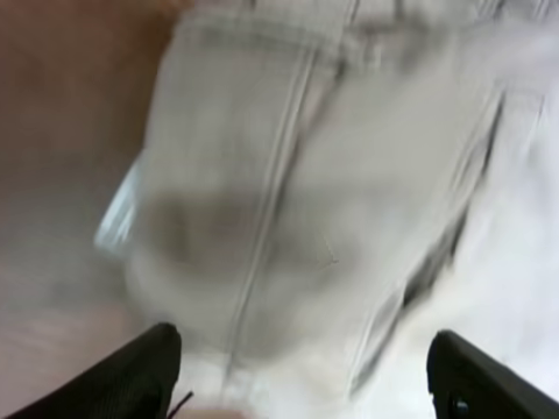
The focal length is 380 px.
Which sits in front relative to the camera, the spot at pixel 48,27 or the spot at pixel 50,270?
The spot at pixel 48,27

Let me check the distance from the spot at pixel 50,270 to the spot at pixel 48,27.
98 mm

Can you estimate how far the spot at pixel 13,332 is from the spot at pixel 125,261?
59 mm

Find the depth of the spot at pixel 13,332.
176 mm

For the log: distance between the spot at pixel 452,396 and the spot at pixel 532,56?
179 mm

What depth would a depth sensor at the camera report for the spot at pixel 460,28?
169 mm

